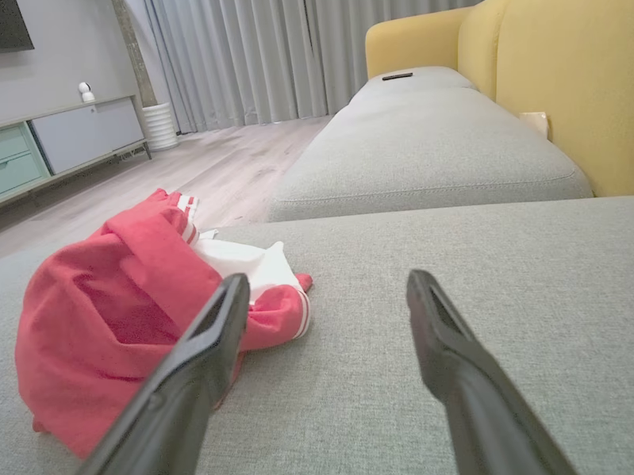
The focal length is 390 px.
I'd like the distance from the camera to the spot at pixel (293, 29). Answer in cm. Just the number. 359.5
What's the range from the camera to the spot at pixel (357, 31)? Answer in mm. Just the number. 3503
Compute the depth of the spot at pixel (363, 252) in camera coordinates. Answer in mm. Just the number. 367
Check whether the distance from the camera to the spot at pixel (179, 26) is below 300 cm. no
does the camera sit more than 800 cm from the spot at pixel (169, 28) no
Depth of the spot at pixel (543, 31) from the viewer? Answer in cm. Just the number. 93.0
